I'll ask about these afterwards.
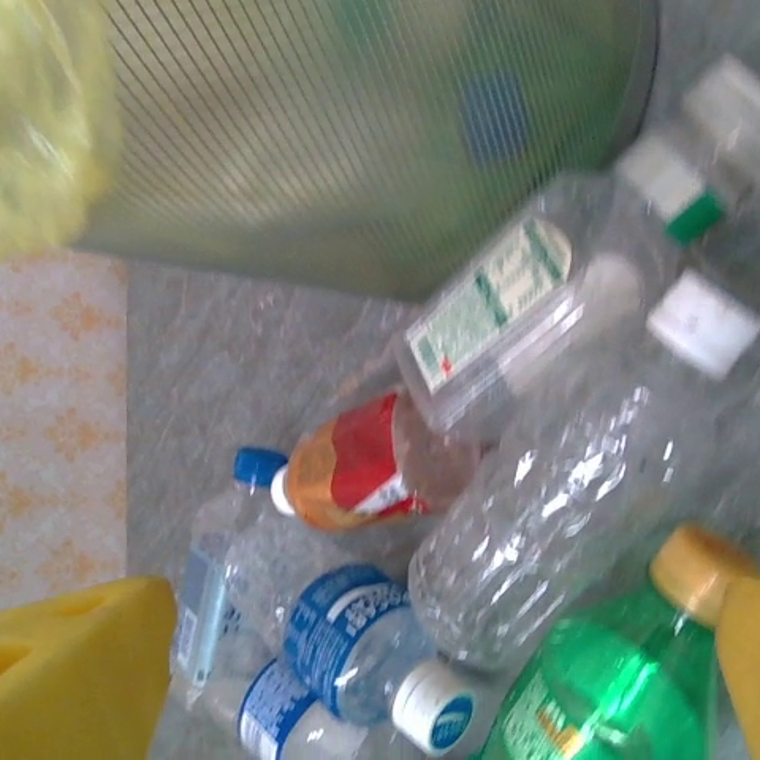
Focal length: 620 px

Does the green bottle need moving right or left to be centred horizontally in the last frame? Left
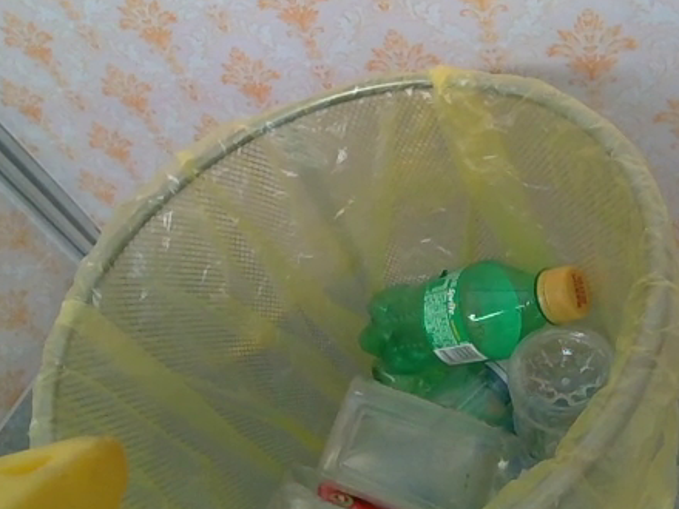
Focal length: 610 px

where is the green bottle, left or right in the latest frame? Right
